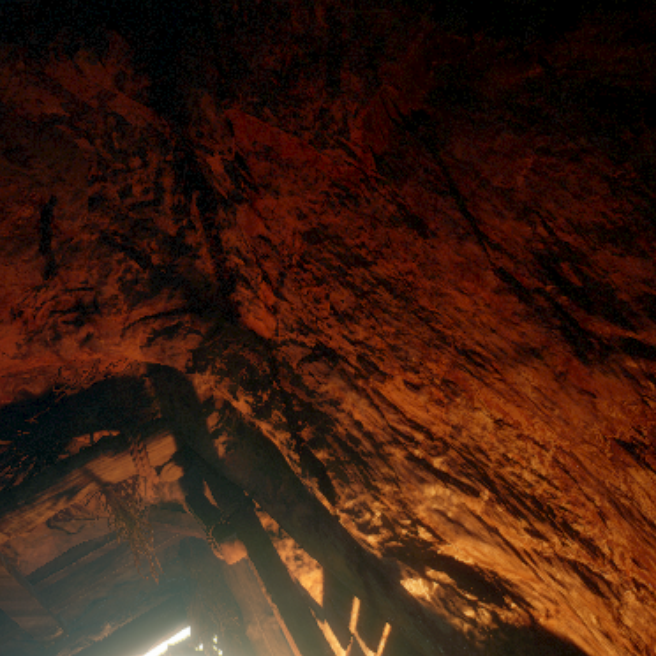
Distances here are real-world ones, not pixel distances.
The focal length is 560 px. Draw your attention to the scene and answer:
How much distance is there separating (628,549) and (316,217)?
142cm

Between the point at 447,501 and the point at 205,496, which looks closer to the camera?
the point at 447,501

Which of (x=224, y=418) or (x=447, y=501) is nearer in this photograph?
(x=447, y=501)

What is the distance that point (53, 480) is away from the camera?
4.39 m

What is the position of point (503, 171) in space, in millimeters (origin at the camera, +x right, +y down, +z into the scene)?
(336, -308, 1104)

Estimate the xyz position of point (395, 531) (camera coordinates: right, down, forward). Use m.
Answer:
(0.34, 1.05, 3.21)

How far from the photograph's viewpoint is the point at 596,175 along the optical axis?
0.92 meters

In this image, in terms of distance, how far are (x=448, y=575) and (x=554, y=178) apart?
2.58 metres

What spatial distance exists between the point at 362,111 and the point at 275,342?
83.2 inches

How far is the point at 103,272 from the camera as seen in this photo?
387 centimetres

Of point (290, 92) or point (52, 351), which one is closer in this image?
point (290, 92)

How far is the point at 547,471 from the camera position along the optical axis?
199 centimetres

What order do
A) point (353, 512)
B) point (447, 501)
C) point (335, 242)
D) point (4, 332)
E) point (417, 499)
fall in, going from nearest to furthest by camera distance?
1. point (335, 242)
2. point (447, 501)
3. point (417, 499)
4. point (353, 512)
5. point (4, 332)

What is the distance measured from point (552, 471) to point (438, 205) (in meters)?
1.02

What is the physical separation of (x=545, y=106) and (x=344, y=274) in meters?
1.35

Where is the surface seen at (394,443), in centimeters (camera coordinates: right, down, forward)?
(31, 54, 293)

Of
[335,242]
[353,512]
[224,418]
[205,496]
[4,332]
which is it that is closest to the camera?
[335,242]

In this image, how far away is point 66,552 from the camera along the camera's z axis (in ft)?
20.8

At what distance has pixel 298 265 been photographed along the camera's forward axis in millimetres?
2549

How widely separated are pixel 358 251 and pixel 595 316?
100cm

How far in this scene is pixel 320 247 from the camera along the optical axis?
2294mm

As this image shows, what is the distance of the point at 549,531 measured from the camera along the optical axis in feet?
7.24

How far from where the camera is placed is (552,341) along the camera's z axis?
1360mm
